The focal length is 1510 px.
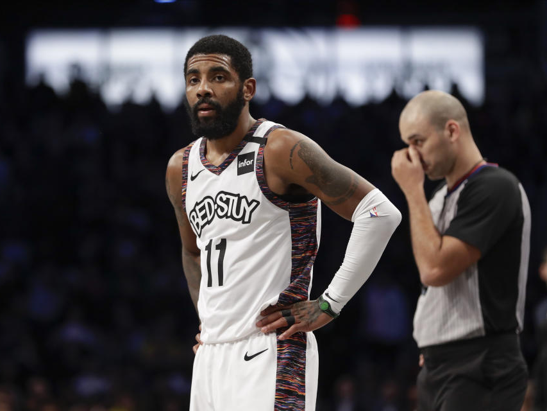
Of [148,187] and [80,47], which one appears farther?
[80,47]

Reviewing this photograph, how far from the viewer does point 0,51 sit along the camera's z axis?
34.7m

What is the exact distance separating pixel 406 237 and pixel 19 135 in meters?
7.76

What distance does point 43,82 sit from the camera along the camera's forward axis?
2987 cm

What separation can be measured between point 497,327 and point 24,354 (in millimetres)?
15374

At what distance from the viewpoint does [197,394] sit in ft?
23.5

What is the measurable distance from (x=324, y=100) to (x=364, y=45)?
4.67 meters

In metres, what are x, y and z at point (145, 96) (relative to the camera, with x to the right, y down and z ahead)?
(-2.60, -2.21, 30.61)

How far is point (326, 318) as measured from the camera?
6.88m

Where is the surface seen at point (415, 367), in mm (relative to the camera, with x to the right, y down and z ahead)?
(1984, 2256, 20999)

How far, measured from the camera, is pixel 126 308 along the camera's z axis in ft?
75.7

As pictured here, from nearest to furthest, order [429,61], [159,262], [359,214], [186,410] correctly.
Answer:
[359,214] → [186,410] → [159,262] → [429,61]

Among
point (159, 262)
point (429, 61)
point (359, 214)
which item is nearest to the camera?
point (359, 214)

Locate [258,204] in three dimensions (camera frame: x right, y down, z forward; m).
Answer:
(-0.07, 0.00, 7.00)

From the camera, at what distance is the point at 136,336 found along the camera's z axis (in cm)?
2252

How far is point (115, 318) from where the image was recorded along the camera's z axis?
75.7 feet

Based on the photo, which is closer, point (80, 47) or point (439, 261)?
point (439, 261)

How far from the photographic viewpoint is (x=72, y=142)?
90.3 feet

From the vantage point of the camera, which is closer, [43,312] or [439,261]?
[439,261]

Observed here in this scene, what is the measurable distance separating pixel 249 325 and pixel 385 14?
93.7ft

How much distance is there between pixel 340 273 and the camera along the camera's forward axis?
22.9ft

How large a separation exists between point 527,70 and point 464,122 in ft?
81.1

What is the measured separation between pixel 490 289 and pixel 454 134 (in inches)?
34.1
